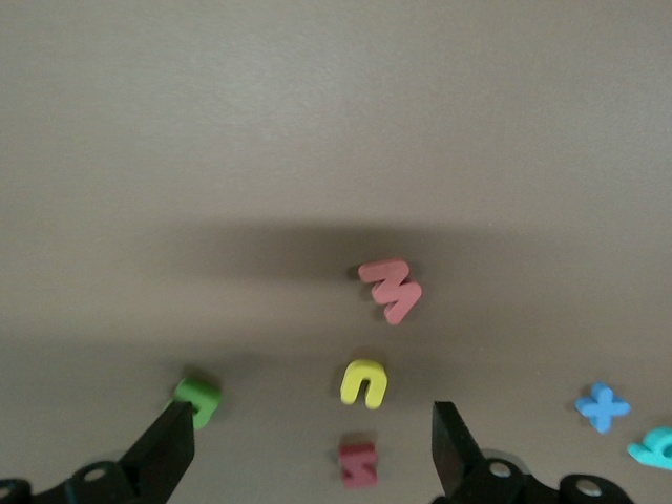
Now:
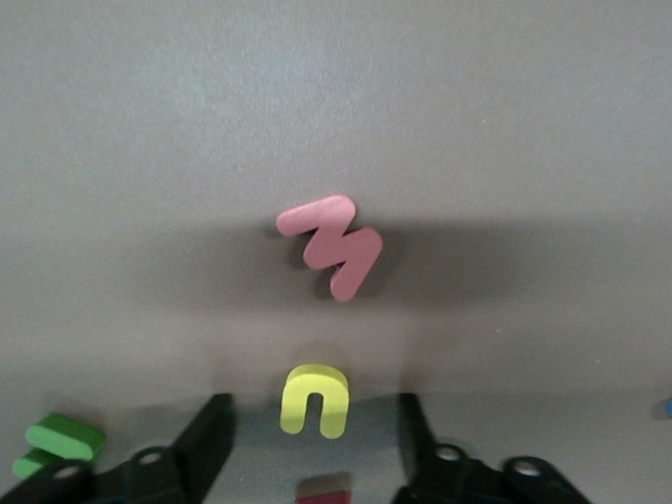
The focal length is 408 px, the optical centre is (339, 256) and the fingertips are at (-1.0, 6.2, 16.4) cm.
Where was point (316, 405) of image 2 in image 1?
[364, 386]
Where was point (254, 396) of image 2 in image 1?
[324, 377]
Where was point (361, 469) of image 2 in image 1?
[385, 429]
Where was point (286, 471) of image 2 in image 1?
[336, 427]
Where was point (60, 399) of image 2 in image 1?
[188, 366]
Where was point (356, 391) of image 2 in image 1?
[392, 377]
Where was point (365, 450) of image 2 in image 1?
[390, 416]
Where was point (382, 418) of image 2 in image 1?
[405, 397]
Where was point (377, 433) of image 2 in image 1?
[401, 405]
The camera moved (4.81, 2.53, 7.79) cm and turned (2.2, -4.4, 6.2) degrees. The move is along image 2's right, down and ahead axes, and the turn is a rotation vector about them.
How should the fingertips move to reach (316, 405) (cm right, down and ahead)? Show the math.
In image 1: (364, 386)
Lens distortion: small
Corrected for the turn = (364, 386) rotated by (-2.2, 4.4, -6.2) degrees = (411, 399)
Disparity in x = 411 − 316 = 95 px
Pixels from centre = 411 − 339 = 72 px
Depth = (focal length × move right − pixels from centre × move ahead) ÷ disparity = (408 × 4.81 − 72 × 7.79) ÷ 95 = (1962.48 − 560.88) ÷ 95 = 1401.6 ÷ 95 = 14.8 cm
Right of the camera = (x − centre x) × depth ÷ focal length = (316 − 339) × 14.8 ÷ 408 = -0.8 cm
Down from the camera = (y − centre y) × depth ÷ focal length = (405 − 256) × 14.8 ÷ 408 = 5.4 cm
From the fingertips = (right, down, depth) − fingertips = (-0.8, 5.4, 14.8) − (-1.0, 6.2, 16.4) = (0.2, -0.8, -1.6) cm
Between the fingers? yes
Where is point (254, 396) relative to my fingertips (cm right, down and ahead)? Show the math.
In image 1: (324, 377)
Lens distortion: small
Corrected for the turn = (324, 377) rotated by (-2.2, 4.4, -6.2) degrees = (369, 394)
Disparity in x = 369 − 254 = 115 px
Pixels from centre = 369 − 339 = 30 px
Depth = (focal length × move right − pixels from centre × move ahead) ÷ disparity = (408 × 4.81 − 30 × 7.79) ÷ 115 = (1962.48 − 233.7) ÷ 115 = 1728.78 ÷ 115 = 15.0 cm
Right of the camera = (x − centre x) × depth ÷ focal length = (254 − 339) × 15.0 ÷ 408 = -3.1 cm
Down from the camera = (y − centre y) × depth ÷ focal length = (396 − 256) × 15.0 ÷ 408 = 5.1 cm
From the fingertips = (right, down, depth) − fingertips = (-3.1, 5.1, 15.0) − (-1.0, 6.2, 16.4) = (-2.1, -1.1, -1.4) cm
Between the fingers? maybe
